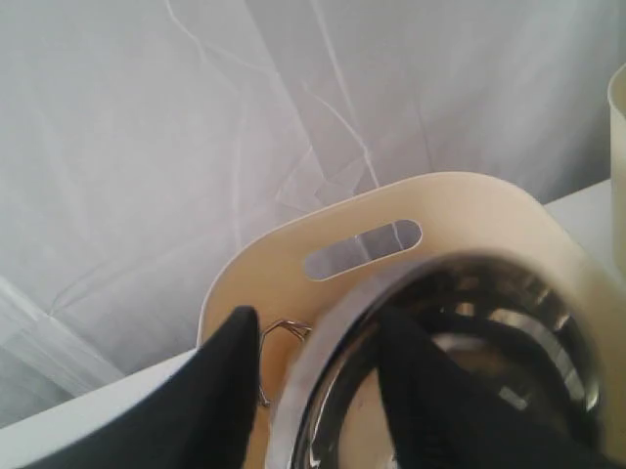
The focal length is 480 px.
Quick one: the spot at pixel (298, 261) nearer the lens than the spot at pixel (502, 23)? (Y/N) Y.
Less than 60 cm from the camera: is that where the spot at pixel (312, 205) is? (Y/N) Y.
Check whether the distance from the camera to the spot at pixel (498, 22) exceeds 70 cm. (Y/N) N.
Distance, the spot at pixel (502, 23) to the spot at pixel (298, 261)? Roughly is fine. 24 cm.
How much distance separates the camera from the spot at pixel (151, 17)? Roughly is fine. 31 cm.
